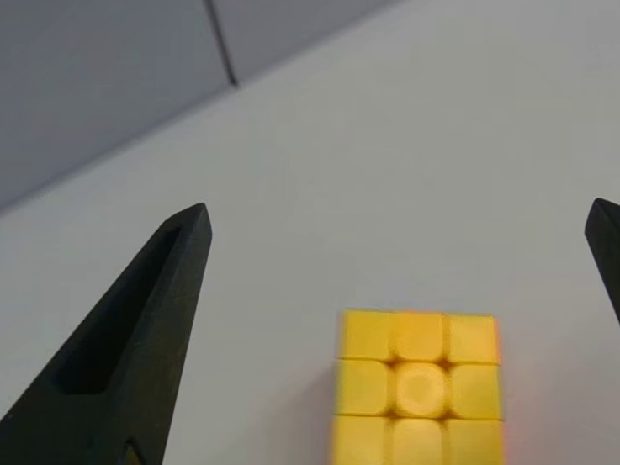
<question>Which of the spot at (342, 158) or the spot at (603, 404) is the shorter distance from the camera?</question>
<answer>the spot at (603, 404)</answer>
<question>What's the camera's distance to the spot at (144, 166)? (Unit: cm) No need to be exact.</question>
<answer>~31 cm</answer>
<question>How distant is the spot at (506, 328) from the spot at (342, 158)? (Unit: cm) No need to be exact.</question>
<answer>~12 cm</answer>
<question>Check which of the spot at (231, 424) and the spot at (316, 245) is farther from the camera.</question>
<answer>the spot at (316, 245)</answer>
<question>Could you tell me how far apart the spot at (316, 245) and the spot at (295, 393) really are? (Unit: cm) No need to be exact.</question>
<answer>~7 cm</answer>
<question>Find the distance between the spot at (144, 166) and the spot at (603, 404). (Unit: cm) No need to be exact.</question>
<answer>~26 cm</answer>
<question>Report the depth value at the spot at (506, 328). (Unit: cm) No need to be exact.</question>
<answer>~24 cm</answer>
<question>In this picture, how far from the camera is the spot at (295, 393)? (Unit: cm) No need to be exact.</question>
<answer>~24 cm</answer>
